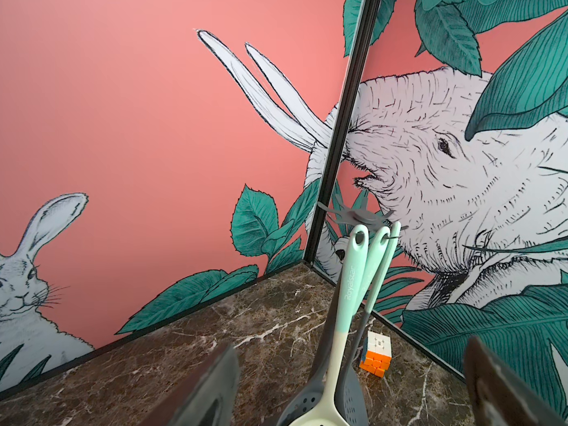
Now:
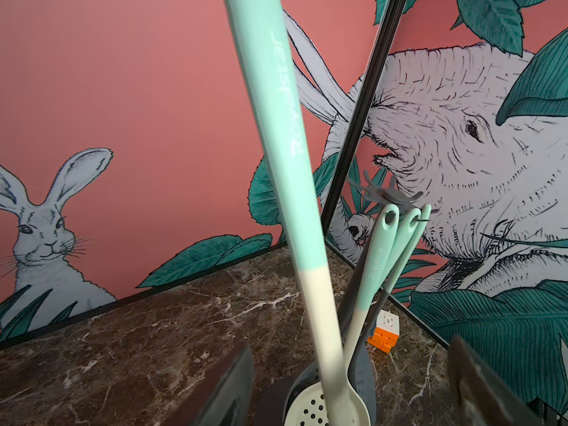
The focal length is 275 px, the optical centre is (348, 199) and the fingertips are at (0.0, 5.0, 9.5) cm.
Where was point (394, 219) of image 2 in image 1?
[364, 239]
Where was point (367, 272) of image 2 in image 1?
[343, 294]
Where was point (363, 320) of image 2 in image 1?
[344, 341]
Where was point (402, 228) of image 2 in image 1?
[373, 247]
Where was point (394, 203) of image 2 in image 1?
[364, 224]
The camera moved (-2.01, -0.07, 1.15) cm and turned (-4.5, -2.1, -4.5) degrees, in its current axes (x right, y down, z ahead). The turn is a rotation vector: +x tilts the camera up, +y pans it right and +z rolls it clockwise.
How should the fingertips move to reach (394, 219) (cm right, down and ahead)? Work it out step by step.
Same point in image 1: (364, 239)
Lens distortion: small
Corrected for the turn = (364, 239) rotated by (4.5, 2.1, 4.5) degrees = (372, 219)
Disparity in x = 372 − 394 = -22 px
Pixels from centre = 372 − 348 = 24 px
Depth = (focal length × move right − pixels from centre × move ahead) / disparity = (275 × (-2.01) − 24 × 1.15) / (-22) = (-552.75 − 27.6) / (-22) = -580.35 / (-22) = 26.4 cm
Right of the camera = (x − centre x) × depth / focal length = (394 − 348) × 26.4 / 275 = 4.4 cm
Down from the camera = (y − centre y) × depth / focal length = (219 − 199) × 26.4 / 275 = 1.9 cm
From the fingertips = (right, down, depth) − fingertips = (4.4, 1.9, 26.4) − (0.0, 5.0, 9.5) = (4.4, -3.1, 16.9) cm
Would the fingertips close on that exact spot? no
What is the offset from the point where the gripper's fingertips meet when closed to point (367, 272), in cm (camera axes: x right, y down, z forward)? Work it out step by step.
Same point in image 1: (343, 294)
Lens distortion: small
Corrected for the turn = (343, 294) rotated by (4.5, 2.1, 4.5) degrees = (347, 270)
Disparity in x = 347 − 367 = -20 px
Pixels from centre = 347 − 348 = -1 px
Depth = (focal length × move right − pixels from centre × move ahead) / disparity = (275 × (-2.01) − (-1) × 1.15) / (-20) = (-552.75 − (-1.15)) / (-20) = -551.6 / (-20) = 27.6 cm
Right of the camera ≈ 1.9 cm
Down from the camera ≈ 6.9 cm
From the fingertips = (right, down, depth) − fingertips = (1.9, 6.9, 27.6) − (0.0, 5.0, 9.5) = (1.9, 1.9, 18.1) cm
Would the fingertips close on that exact spot? no
